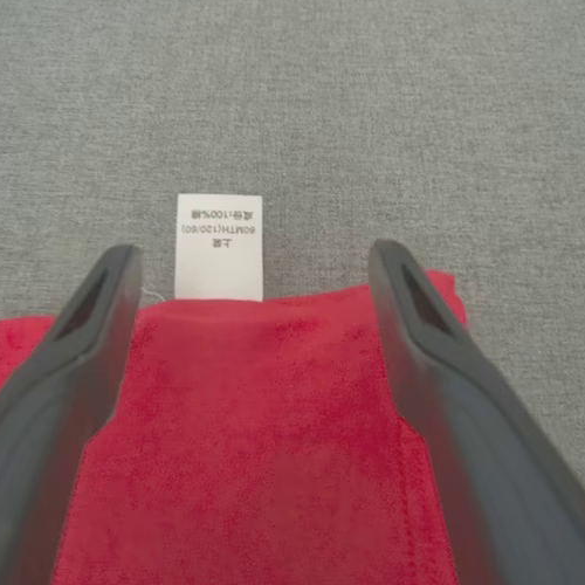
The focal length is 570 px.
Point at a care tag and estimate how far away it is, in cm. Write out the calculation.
Pixel: (220, 247)
Edges: (175, 246), (263, 248)
Size in pixels = sqrt((263 - 175)^2 + (248 - 246)^2) = 88 px
Real size ≈ 2.7 cm
Distance from the camera = focal length * real size / size in pixels = 570 * 2.7 / 88 = 17.5 cm
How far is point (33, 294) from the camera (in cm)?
17.0
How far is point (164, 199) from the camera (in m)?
0.18
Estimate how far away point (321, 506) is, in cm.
14.3
